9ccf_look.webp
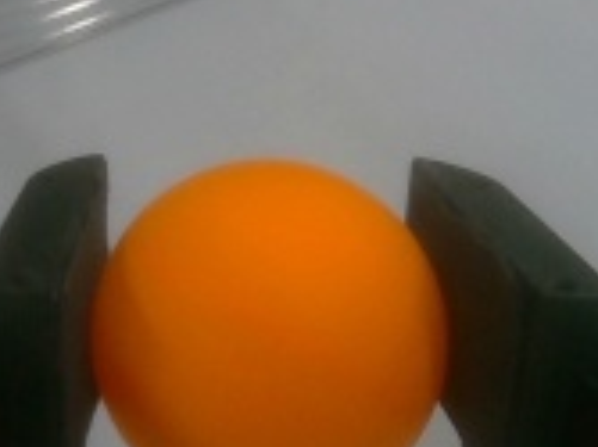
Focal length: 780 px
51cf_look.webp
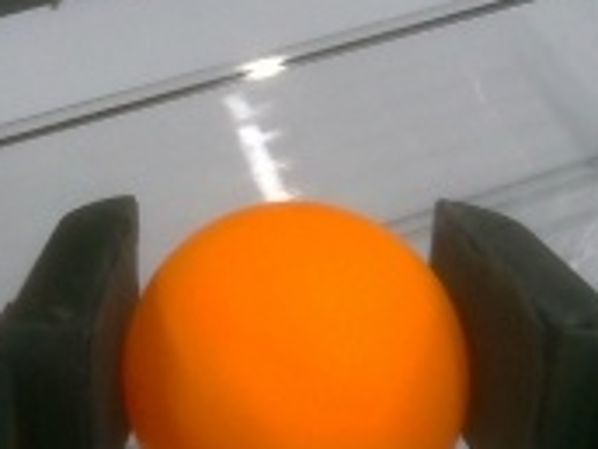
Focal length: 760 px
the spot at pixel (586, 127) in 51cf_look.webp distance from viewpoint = 22.3 cm
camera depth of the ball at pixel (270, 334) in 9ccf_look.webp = 7.0 cm
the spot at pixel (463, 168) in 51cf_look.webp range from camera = 21.3 cm
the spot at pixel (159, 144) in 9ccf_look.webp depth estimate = 24.5 cm
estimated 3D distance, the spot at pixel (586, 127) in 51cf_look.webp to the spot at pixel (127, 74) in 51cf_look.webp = 13.6 cm
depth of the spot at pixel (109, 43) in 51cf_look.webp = 23.7 cm
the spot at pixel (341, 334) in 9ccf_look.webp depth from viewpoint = 7.1 cm
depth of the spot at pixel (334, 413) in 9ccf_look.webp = 7.3 cm
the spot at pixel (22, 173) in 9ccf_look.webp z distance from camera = 23.4 cm
